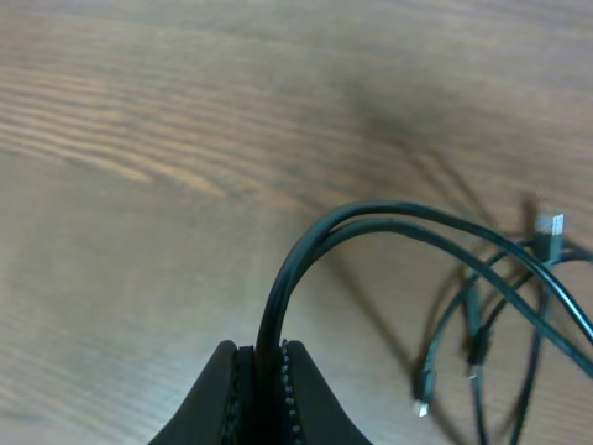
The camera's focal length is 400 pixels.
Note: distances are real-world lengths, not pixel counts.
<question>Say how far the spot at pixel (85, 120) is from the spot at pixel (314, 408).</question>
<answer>~331 mm</answer>
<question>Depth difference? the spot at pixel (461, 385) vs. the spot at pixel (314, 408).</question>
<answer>~195 mm</answer>
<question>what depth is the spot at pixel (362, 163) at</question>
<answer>~302 mm</answer>
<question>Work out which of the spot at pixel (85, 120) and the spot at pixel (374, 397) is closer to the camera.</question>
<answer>The spot at pixel (374, 397)</answer>
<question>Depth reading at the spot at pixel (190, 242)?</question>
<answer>~288 mm</answer>
